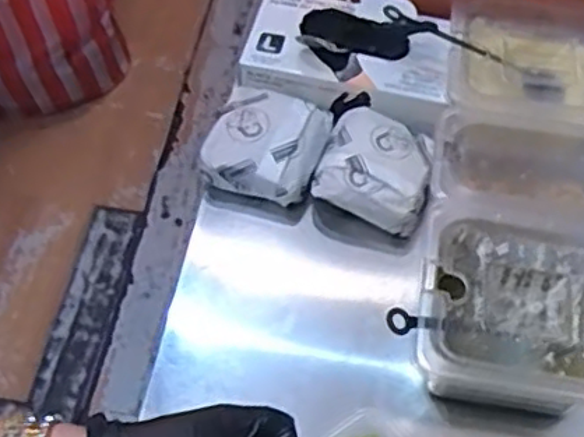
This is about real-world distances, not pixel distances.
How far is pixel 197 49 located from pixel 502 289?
1444 millimetres

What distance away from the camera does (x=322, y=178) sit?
2.451 feet

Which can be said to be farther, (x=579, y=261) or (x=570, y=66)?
(x=570, y=66)

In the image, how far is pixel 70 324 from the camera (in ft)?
5.26

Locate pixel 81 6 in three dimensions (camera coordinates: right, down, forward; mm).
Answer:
(-416, -421, 1631)

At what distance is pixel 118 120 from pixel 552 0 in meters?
1.25

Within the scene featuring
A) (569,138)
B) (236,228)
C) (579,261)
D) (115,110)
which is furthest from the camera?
(115,110)

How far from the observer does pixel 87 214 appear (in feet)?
5.69

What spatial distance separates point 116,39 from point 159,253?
1.783ft

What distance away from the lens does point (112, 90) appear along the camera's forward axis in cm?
186.6

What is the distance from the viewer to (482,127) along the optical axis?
0.72 meters

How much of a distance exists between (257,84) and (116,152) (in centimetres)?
106.3

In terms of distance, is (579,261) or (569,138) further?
(569,138)

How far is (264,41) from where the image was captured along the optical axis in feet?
2.66

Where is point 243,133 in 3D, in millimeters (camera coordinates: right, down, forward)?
(-45, -81, 768)

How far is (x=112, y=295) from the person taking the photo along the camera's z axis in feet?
5.31

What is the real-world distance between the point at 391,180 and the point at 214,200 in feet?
0.57

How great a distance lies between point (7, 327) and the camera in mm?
1613

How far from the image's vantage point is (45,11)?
5.400ft

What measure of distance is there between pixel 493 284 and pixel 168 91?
137.9cm

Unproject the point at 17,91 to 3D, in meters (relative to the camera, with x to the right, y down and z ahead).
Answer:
(-0.598, -0.277, 1.796)

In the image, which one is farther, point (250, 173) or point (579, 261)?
point (250, 173)

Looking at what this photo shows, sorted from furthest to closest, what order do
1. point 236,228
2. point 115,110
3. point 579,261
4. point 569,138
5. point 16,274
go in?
point 115,110 → point 16,274 → point 236,228 → point 569,138 → point 579,261
